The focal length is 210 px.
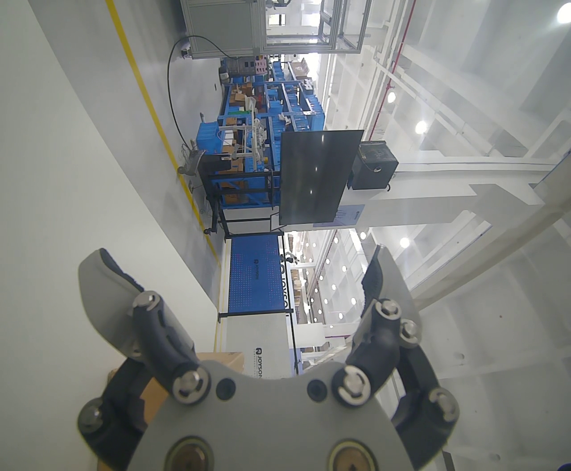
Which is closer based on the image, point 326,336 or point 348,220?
point 348,220

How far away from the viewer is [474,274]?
166.87 inches

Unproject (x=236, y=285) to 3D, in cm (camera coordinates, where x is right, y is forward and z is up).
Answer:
(-59.4, 349.6, -75.0)

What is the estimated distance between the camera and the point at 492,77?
121.70 inches

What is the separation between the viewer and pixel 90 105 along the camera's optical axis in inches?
40.00

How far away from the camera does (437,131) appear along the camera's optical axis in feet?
12.827

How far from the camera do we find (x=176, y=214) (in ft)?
6.592

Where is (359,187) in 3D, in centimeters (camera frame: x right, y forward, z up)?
(139.0, 339.9, 83.0)

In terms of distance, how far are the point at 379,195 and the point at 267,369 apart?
3121 millimetres

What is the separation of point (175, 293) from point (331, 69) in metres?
6.804

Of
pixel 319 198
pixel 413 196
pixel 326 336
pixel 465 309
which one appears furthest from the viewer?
pixel 326 336

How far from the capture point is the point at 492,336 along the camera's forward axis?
3697 mm

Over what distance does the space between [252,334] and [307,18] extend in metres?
4.623

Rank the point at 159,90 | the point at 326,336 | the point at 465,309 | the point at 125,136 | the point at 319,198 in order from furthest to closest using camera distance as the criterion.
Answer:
the point at 326,336, the point at 465,309, the point at 319,198, the point at 159,90, the point at 125,136

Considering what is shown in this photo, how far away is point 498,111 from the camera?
312.1cm

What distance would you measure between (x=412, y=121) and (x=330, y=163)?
133.50 inches

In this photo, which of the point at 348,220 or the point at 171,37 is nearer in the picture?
the point at 171,37

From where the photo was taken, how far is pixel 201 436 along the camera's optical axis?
0.155ft

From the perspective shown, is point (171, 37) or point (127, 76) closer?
point (127, 76)

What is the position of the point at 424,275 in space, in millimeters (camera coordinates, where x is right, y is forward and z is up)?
(3300, 4533, -782)

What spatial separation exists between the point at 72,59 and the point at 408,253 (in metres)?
5.840

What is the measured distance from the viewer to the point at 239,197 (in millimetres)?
3294

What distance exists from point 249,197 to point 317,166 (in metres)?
1.260
